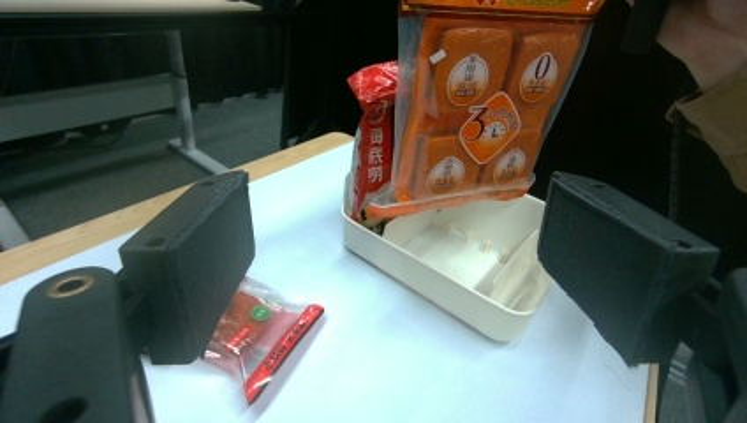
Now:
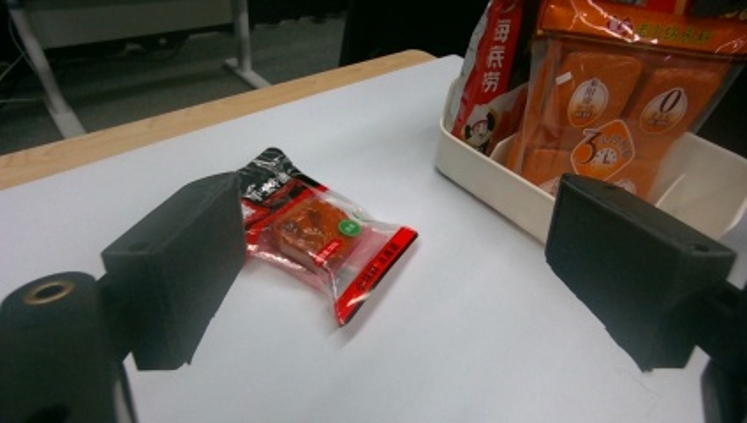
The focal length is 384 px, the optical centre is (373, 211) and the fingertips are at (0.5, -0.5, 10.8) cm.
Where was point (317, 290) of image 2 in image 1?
[231, 373]
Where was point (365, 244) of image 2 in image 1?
[277, 324]
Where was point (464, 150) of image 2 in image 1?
[362, 231]
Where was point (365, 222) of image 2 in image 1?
[276, 306]
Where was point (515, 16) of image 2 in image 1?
[386, 124]
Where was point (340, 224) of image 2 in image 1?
[252, 311]
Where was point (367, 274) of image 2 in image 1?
[275, 352]
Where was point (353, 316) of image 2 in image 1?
[261, 393]
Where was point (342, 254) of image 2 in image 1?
[252, 338]
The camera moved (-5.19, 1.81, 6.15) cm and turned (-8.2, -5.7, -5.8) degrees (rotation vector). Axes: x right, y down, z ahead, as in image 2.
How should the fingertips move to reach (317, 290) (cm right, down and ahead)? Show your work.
Same point in image 1: (231, 373)
Lens distortion: small
Corrected for the turn = (231, 373) rotated by (8.2, 5.7, 5.8) degrees = (267, 296)
Disparity in x = 267 - 317 = -50 px
Pixels from centre = 267 - 373 = -106 px
Depth = (focal length * move right - pixels from centre * move ahead) / disparity = (384 * (-5.19) - (-106) * 6.15) / (-50) = (-1992.96 - (-651.9)) / (-50) = -1341.06 / (-50) = 26.8 cm
Right of the camera = (x - centre x) * depth / focal length = (317 - 373) * 26.8 / 384 = -3.9 cm
Down from the camera = (y - centre y) * depth / focal length = (290 - 211) * 26.8 / 384 = 5.5 cm
Offset = (right, down, depth) - fingertips = (-3.9, 5.5, 26.8) - (0.5, -0.5, 10.8) = (-4.4, 6.0, 16.0) cm
Is that point where the fingertips would close? no
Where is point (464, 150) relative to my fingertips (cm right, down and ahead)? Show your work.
Same point in image 1: (362, 231)
Lens distortion: small
Corrected for the turn = (362, 231) rotated by (8.2, 5.7, 5.8) degrees = (401, 177)
Disparity in x = 401 - 464 = -63 px
Pixels from centre = 401 - 373 = 28 px
Depth = (focal length * move right - pixels from centre * move ahead) / disparity = (384 * (-5.19) - 28 * 6.15) / (-63) = (-1992.96 - 172.2) / (-63) = -2165.16 / (-63) = 34.4 cm
Right of the camera = (x - centre x) * depth / focal length = (464 - 373) * 34.4 / 384 = 8.2 cm
Down from the camera = (y - centre y) * depth / focal length = (150 - 211) * 34.4 / 384 = -5.5 cm
Offset = (right, down, depth) - fingertips = (8.2, -5.5, 34.4) - (0.5, -0.5, 10.8) = (7.7, -5.0, 23.6) cm
Is that point where the fingertips would close? no
